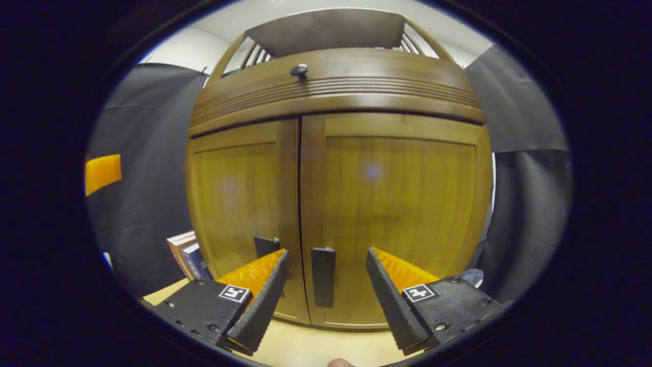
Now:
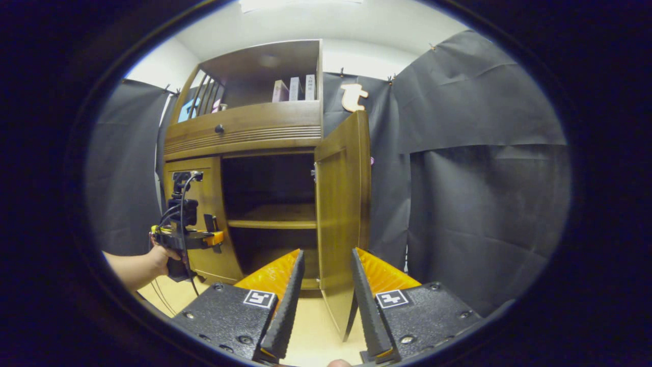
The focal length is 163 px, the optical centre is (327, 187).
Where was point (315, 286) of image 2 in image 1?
hidden
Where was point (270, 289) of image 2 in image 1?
on the gripper
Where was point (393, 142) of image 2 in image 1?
hidden
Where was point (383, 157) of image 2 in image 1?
hidden
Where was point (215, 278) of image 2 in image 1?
hidden
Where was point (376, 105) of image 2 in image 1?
hidden
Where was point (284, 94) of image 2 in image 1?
hidden
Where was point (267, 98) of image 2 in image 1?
hidden
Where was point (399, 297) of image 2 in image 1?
on the gripper
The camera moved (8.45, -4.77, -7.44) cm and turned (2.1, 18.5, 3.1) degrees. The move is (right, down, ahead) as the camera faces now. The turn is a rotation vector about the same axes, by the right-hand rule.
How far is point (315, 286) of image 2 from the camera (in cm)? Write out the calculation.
Match in image 1: hidden, so can't triangulate
Depth by eye ≈ 50.4 cm
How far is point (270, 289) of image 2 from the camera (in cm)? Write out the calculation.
Match in image 1: it moves with the camera, so can't triangulate
Depth by eye ≈ 7.5 cm
